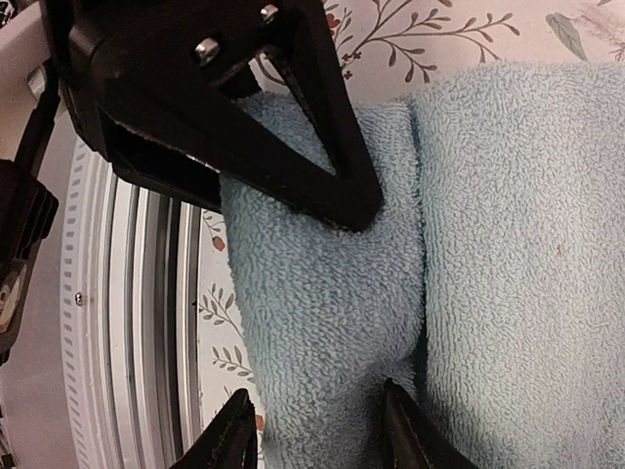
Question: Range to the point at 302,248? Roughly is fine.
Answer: 8 cm

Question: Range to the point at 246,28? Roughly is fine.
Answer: 7 cm

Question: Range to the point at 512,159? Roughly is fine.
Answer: 9 cm

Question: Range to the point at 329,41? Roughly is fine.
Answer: 8 cm

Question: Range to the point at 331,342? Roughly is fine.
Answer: 8 cm

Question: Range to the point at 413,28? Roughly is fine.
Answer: 13 cm

